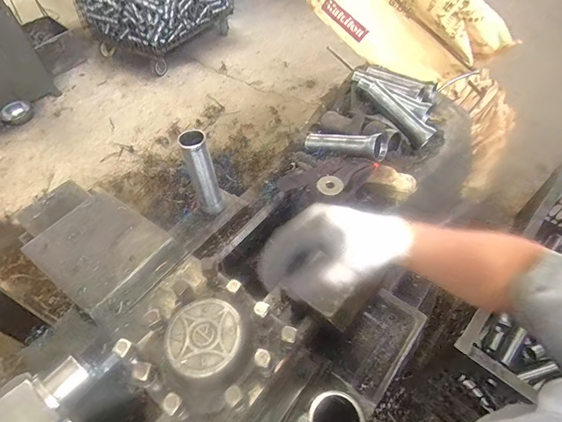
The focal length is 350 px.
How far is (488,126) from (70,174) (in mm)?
2082

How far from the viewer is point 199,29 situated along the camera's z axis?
101.36 inches

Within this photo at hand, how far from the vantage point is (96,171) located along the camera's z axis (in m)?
2.01

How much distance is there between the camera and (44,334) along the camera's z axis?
58.2cm

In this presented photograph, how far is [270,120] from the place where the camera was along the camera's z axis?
2.22m

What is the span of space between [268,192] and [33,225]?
465mm

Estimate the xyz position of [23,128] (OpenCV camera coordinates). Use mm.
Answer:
(-1669, -534, 2260)

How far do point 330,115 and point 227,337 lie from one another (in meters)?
0.66

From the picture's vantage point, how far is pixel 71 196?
2.373 ft

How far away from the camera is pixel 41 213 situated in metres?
0.69

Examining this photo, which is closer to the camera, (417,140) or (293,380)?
(293,380)

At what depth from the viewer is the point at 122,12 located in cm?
231.0

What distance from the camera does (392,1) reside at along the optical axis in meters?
1.13

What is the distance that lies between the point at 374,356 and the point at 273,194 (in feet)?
1.29

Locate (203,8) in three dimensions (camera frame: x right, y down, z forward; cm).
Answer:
(-56.1, -146.1, 251.8)

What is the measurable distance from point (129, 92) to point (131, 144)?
1.859ft

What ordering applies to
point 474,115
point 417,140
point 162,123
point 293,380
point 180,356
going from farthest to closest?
point 162,123 → point 474,115 → point 417,140 → point 293,380 → point 180,356

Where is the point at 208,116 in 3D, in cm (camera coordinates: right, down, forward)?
(-46.8, -61.2, 225.8)

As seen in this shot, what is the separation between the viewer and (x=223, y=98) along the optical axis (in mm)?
2482

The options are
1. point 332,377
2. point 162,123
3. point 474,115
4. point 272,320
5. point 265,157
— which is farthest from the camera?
point 162,123

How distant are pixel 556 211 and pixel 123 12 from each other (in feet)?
8.80

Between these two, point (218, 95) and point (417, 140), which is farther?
point (218, 95)

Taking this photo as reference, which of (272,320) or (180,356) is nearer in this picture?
(180,356)
